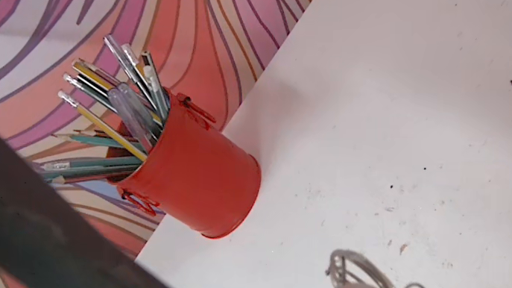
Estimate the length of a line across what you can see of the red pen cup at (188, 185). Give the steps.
True span ≈ 8.4 cm
Opposite edges: (173, 215), (218, 130)
Span in pixels = √((218 - 173)² + (215 - 130)²) = 96 px
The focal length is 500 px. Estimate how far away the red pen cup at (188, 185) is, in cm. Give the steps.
Depth = focal length × true span / span in pixels = 500 × 8.4 / 96 = 43.8 cm
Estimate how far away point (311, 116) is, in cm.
49.6
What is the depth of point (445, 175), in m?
0.37
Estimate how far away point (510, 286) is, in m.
0.30
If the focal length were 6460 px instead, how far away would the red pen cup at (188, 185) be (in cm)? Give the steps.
Depth = focal length × true span / span in pixels = 6460 × 8.4 / 96 = 565.2 cm
